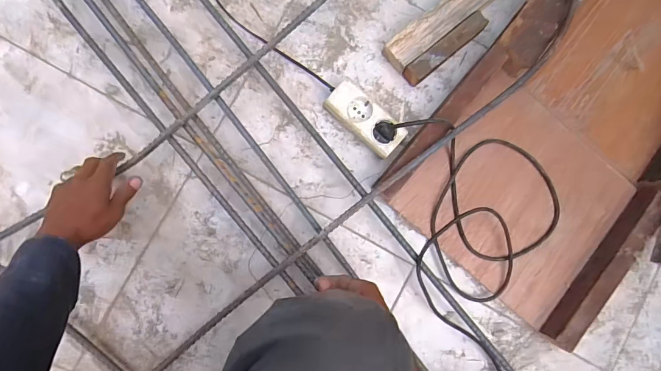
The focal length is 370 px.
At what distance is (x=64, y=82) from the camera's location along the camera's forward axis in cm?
59.8

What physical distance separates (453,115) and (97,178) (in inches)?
20.62

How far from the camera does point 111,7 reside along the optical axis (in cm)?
57.3

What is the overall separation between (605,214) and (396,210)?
37.1cm

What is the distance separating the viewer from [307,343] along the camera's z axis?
11.69 inches

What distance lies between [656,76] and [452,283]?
1.760 ft

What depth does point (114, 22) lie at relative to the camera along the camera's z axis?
0.566m

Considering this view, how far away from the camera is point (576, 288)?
0.633m

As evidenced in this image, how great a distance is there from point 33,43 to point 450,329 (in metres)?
0.825

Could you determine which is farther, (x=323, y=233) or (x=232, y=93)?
(x=232, y=93)

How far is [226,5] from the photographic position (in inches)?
24.71

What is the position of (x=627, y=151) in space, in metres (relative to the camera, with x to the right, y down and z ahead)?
(0.527, -0.061, 0.661)

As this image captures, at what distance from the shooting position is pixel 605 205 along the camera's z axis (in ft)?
2.148

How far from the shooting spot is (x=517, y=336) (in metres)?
0.643

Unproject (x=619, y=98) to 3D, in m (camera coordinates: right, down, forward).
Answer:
(0.523, -0.158, 0.674)

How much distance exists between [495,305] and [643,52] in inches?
21.54

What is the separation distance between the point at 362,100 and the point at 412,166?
0.138 m

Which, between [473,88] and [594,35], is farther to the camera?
[594,35]

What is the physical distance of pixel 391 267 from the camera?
63.3 centimetres

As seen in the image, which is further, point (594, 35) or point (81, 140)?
point (594, 35)

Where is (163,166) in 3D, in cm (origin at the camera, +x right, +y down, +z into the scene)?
(-27.0, -3.0, 60.4)
